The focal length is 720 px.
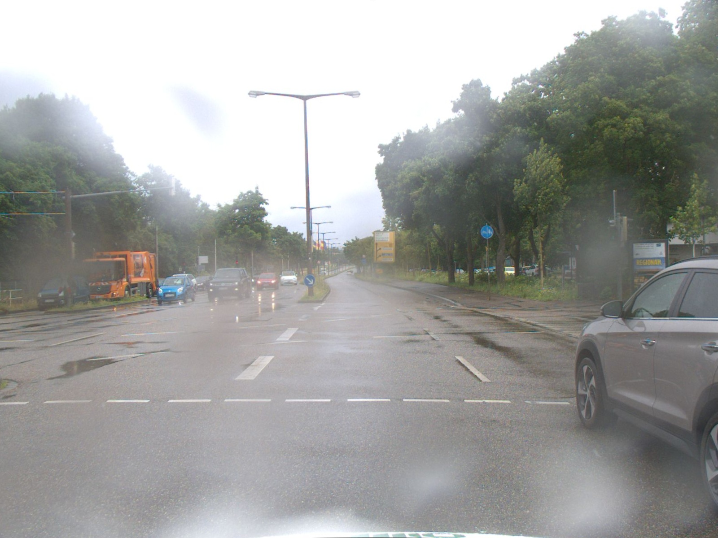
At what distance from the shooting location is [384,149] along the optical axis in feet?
206

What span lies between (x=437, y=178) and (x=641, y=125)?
11.5m

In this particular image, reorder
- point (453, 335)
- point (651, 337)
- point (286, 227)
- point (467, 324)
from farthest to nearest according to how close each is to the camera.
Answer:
point (286, 227)
point (467, 324)
point (453, 335)
point (651, 337)

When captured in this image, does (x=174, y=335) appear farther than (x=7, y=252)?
No

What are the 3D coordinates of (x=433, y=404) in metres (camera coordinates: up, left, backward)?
(-1.46, -0.85, -8.20)

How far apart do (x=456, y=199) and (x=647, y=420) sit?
3770cm

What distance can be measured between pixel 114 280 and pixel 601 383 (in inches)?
1735

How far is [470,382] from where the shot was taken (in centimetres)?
971

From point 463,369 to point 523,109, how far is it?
3183cm

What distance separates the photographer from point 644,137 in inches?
1512

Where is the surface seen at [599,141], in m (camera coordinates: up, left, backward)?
(7.39, -14.55, -43.58)

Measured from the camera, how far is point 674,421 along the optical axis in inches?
212

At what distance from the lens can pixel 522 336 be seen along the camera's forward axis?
15.7 meters

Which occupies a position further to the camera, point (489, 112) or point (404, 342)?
point (489, 112)

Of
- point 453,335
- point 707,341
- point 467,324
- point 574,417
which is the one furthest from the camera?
point 467,324

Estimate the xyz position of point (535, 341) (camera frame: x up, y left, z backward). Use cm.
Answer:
(-140, -359, -1471)

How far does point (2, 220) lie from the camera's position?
6135 centimetres

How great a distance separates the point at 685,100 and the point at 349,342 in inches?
1145

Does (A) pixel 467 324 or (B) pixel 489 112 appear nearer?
(A) pixel 467 324

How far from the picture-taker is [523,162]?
3964 cm

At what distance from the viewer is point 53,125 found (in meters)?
80.4

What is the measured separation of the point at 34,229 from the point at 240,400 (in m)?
65.4

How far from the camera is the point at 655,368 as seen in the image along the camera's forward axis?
5.71 meters
